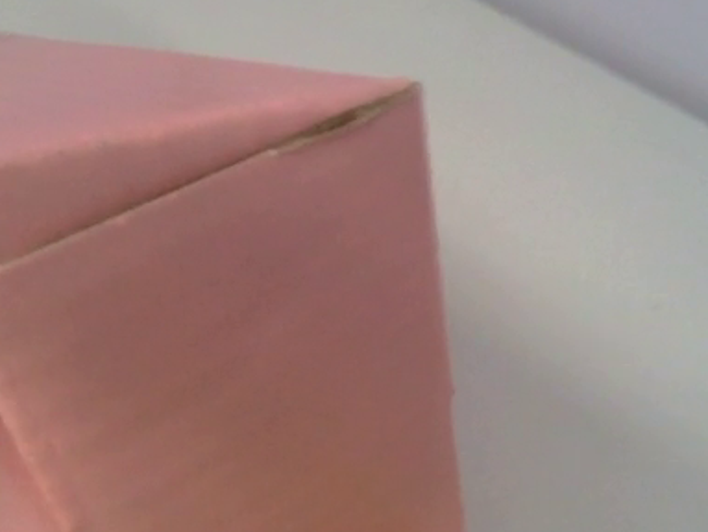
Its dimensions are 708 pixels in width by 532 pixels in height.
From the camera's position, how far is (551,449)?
0.33m

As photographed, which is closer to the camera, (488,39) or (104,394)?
(104,394)

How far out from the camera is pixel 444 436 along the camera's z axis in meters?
0.09

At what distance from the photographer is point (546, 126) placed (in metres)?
0.47

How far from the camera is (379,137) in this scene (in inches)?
2.79

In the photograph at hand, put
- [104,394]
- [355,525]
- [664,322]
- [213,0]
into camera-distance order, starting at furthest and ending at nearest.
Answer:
[213,0], [664,322], [355,525], [104,394]

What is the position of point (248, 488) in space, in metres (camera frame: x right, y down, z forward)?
(-0.011, 0.023, 0.071)

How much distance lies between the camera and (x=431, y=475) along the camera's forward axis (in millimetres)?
86

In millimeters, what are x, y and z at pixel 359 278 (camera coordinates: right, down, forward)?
(0, 1, 73)

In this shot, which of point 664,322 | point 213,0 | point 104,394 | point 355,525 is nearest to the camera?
point 104,394

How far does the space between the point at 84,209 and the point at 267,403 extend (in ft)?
0.09

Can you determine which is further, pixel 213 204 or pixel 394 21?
pixel 394 21

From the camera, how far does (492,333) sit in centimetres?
36.4

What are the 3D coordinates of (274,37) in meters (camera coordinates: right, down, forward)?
(-0.055, -0.155, 0.501)

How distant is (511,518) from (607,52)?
37.1 cm

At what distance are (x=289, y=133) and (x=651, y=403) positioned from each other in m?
0.33

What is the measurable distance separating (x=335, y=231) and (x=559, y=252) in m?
0.35

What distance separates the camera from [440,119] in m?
0.47

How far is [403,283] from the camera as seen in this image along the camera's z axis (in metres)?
0.08

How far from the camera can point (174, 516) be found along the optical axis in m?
0.07

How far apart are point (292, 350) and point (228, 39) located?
1.508 feet

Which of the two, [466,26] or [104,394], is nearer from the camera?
[104,394]

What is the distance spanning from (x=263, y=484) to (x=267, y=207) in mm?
29
